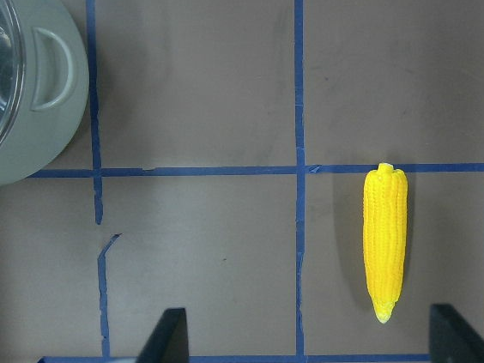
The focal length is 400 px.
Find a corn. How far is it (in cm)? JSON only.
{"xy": [385, 239], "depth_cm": 43.6}
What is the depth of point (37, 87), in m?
0.351
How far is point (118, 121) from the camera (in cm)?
47.2
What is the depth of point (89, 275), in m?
0.490
